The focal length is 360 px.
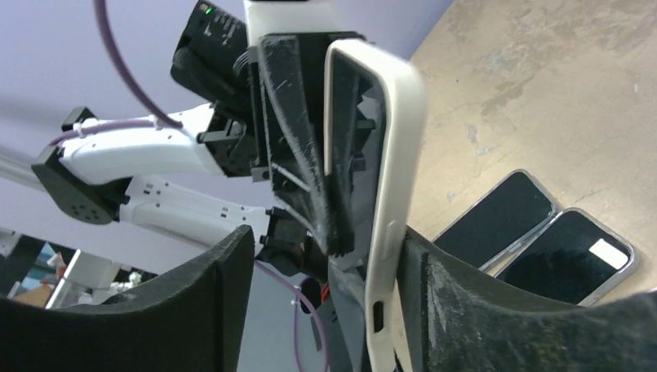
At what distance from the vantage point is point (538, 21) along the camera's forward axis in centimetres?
47.1

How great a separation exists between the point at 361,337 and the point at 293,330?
0.520 metres

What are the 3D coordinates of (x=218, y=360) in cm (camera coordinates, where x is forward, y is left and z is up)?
(9.9, 3.2, -5.0)

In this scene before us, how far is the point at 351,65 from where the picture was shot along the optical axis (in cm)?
12.7

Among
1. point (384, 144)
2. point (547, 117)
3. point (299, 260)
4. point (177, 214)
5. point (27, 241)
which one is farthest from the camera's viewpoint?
point (27, 241)

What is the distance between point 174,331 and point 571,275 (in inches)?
13.18

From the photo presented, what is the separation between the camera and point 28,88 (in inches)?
25.45

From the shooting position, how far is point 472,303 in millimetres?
71

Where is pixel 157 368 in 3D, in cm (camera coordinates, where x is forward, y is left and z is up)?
(6.5, 3.2, -3.4)

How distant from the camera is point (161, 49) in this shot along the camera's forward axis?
64.4cm

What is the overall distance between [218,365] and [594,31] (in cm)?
49.6

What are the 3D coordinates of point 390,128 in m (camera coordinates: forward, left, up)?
(0.100, -0.017, 0.016)

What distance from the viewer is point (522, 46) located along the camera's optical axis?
1.555 ft

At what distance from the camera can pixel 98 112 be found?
68.7cm

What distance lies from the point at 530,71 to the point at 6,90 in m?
0.861

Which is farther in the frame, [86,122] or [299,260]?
[299,260]

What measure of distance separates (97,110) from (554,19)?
77.3cm

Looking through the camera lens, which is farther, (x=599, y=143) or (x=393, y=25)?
(x=393, y=25)

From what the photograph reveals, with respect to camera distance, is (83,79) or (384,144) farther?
(83,79)

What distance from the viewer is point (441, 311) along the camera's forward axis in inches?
3.52

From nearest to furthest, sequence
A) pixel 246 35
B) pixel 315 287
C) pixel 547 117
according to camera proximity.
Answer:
pixel 246 35 < pixel 547 117 < pixel 315 287

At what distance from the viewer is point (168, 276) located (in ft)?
0.298

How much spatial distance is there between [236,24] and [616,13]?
40.1 centimetres
